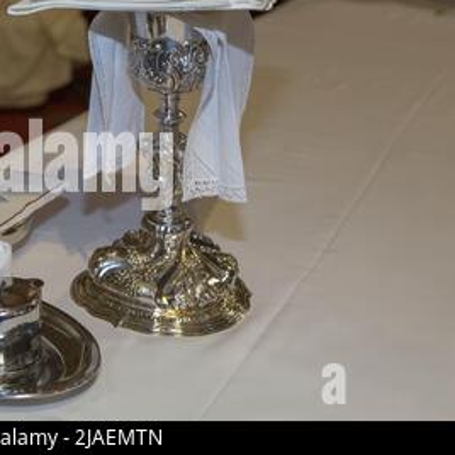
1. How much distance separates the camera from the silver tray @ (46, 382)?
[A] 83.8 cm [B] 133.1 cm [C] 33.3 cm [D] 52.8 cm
B
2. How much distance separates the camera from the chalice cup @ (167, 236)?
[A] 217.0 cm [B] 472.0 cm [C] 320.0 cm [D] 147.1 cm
D
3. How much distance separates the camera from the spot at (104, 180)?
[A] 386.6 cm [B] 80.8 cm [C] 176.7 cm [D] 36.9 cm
C
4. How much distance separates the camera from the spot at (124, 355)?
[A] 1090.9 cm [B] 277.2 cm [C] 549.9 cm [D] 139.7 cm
D
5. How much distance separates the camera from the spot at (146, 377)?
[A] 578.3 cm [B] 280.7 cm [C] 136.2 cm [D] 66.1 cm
C
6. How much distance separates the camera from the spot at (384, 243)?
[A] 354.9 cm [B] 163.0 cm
B
